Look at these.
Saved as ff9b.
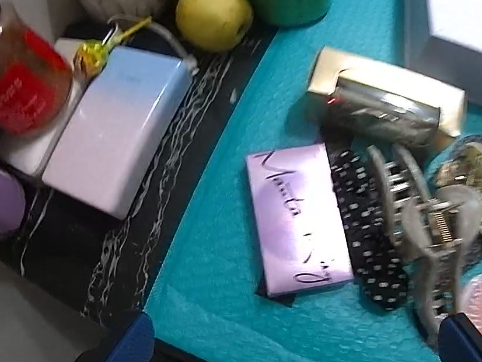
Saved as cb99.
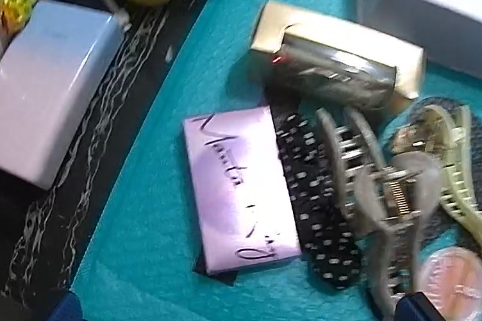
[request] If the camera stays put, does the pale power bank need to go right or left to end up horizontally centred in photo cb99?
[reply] Right
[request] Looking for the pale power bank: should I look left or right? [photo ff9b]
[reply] Left
